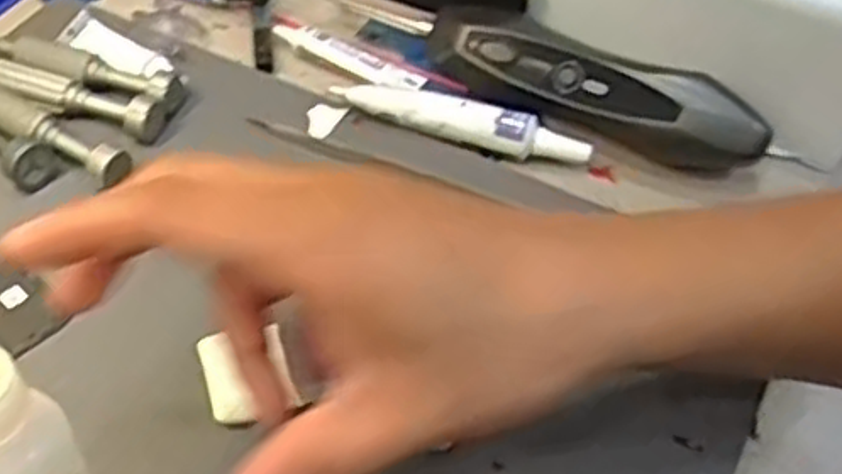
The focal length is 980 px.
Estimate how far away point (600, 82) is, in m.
0.387
